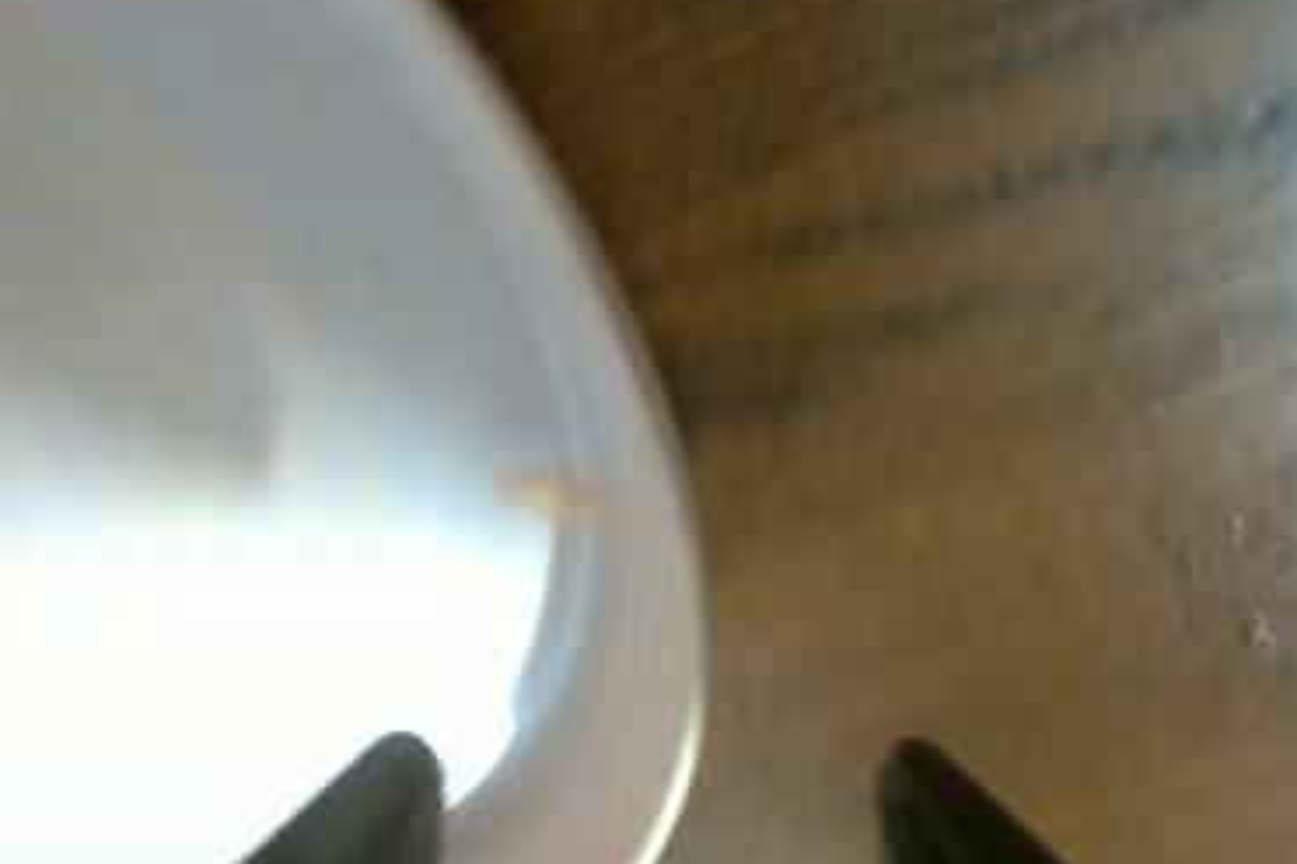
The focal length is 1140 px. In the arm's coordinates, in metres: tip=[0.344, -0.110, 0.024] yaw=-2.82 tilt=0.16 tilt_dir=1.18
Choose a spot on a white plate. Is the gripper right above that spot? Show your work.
White plate: at (113, 466)
Going straight down, the gripper lands at: (677, 578)
Gap right in the image ≈ -0.058 m
Gap up in the image ≈ 0.011 m
Image right, in the arm's axes = (cos(yaw), sin(yaw)) = (cos(-2.82), sin(-2.82)) = (-0.949, -0.316)
Image up, in the arm's axes = (-sin(yaw), cos(yaw)) = (0.316, -0.949)
Move = gap right × image right + gap up × image up = -0.058 × (-0.949, -0.316) + 0.011 × (0.316, -0.949) = (0.059, 0.008) m
New position = tip + move = (0.344, -0.110) + (0.059, 0.008) = (0.403, -0.102) m
Length of the move = √(0.059² + 0.008²) = 0.060 m
Lined up (within 0.02 m)? 0.060 ≥ 0.02, so no
